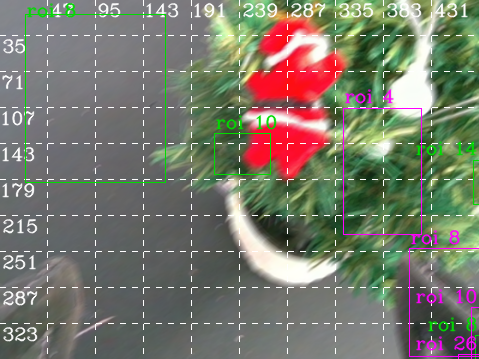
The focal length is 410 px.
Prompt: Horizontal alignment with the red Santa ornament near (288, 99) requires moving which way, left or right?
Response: right

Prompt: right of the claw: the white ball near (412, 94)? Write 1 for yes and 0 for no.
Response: 1

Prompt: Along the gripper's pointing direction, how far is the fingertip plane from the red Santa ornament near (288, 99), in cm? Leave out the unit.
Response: 6.7

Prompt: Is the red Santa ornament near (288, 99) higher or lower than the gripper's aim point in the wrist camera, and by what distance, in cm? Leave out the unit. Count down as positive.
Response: -2.1

